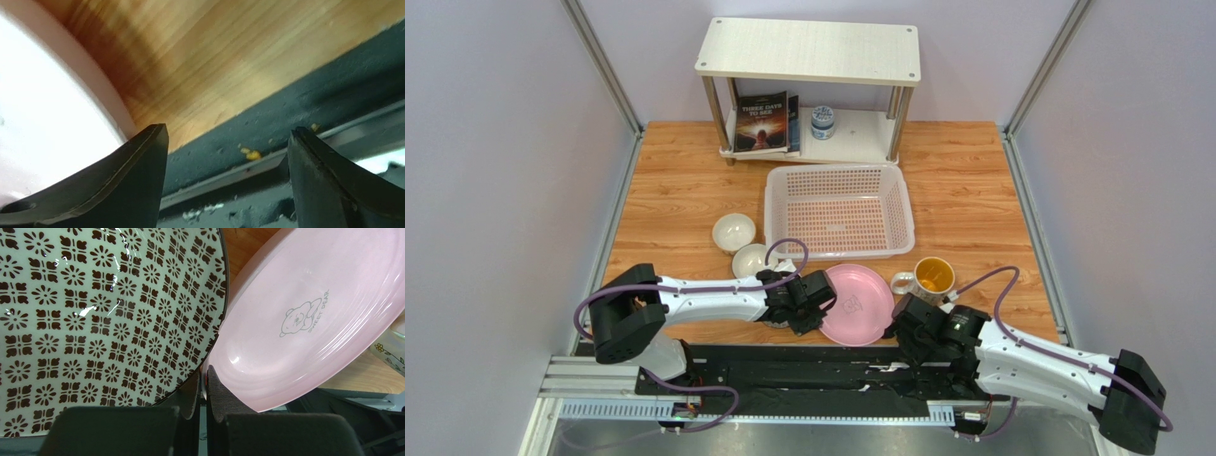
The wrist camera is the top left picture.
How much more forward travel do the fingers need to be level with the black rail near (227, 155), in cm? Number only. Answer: 1.8
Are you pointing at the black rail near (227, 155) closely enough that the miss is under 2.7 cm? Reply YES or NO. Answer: NO
